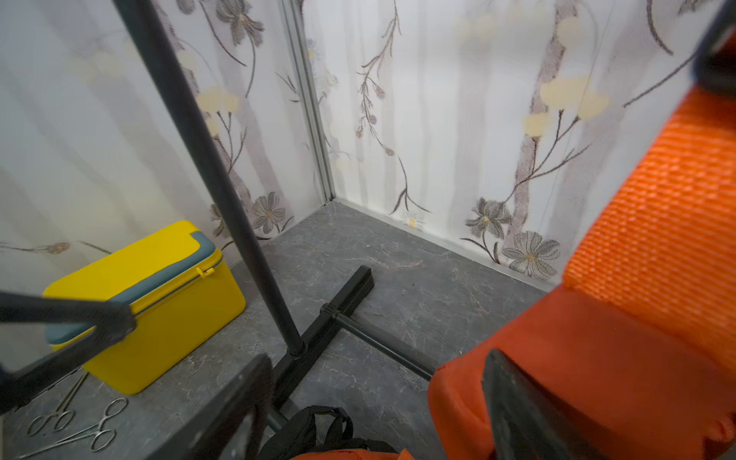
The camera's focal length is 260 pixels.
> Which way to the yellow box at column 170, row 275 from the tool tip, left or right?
left
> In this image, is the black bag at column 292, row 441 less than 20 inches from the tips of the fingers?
yes
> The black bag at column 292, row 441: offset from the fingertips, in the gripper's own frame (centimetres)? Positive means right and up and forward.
[-9.4, -25.4, 9.7]
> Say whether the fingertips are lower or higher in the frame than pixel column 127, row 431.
higher
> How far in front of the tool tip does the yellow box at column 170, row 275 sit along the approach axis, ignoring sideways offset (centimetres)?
26.0
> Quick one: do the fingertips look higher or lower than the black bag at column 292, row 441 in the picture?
higher
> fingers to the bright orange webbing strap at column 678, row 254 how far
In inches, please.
3.7
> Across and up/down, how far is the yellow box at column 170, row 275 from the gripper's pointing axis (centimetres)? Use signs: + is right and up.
[-31.9, -16.0]
